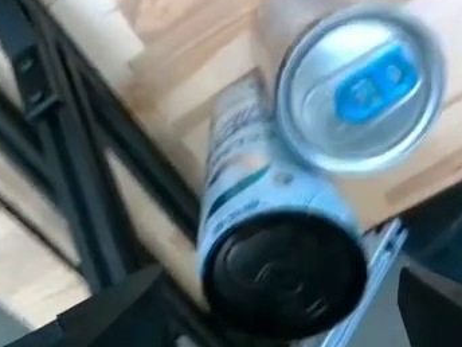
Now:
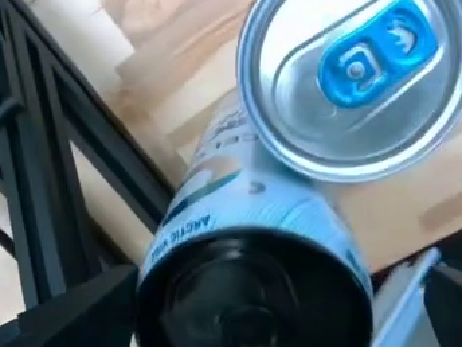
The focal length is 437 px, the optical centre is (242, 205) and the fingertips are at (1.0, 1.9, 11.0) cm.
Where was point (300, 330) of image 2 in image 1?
[319, 280]
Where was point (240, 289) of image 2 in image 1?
[279, 254]
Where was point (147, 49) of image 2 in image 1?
[156, 47]
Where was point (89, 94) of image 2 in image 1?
[105, 87]
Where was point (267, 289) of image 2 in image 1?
[298, 253]
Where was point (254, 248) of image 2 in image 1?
[289, 224]
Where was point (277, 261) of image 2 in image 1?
[304, 234]
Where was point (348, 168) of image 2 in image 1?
[353, 164]
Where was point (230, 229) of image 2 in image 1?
[272, 211]
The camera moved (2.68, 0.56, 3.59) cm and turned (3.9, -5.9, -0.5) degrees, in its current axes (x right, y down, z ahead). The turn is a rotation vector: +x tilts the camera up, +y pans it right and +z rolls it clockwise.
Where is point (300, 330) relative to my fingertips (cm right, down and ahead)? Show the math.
Match in image 1: (319, 280)
Lens distortion: small
With the camera's turn undone = (319, 280) rotated by (-3.9, 5.9, 0.5) degrees = (367, 314)
Parallax in x = 367 - 300 = 67 px
Pixels from centre = 367 - 242 = 125 px
Depth = (focal length · move right - pixels from centre · move ahead) / parallax = (437 · 2.68 - 125 · 3.59) / 67 = (1171.16 - 448.75) / 67 = 722.41 / 67 = 10.8 cm
Right of the camera = (x - centre x) · depth / focal length = (300 - 242) · 10.8 / 437 = 1.4 cm
Down from the camera = (y - centre y) · depth / focal length = (330 - 205) · 10.8 / 437 = 3.1 cm
Offset = (right, down, depth) - fingertips = (1.4, 3.1, 10.8) - (1.0, 1.9, 11.0) = (0.4, 1.2, -0.2) cm
Between the fingers? maybe
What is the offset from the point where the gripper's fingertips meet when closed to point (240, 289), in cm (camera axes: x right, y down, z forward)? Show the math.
Match in image 1: (279, 254)
Lens distortion: small
With the camera's turn undone = (279, 254) rotated by (-3.9, 5.9, 0.5) degrees = (325, 286)
Parallax in x = 325 - 240 = 85 px
Pixels from centre = 325 - 242 = 83 px
Depth = (focal length · move right - pixels from centre · move ahead) / parallax = (437 · 2.68 - 83 · 3.59) / 85 = (1171.16 - 297.97) / 85 = 873.19 / 85 = 10.3 cm
Right of the camera = (x - centre x) · depth / focal length = (240 - 242) · 10.3 / 437 = 0.0 cm
Down from the camera = (y - centre y) · depth / focal length = (289 - 205) · 10.3 / 437 = 2.0 cm
Offset = (right, down, depth) - fingertips = (0.0, 2.0, 10.3) - (1.0, 1.9, 11.0) = (-1.0, 0.1, -0.7) cm
Between the fingers? yes
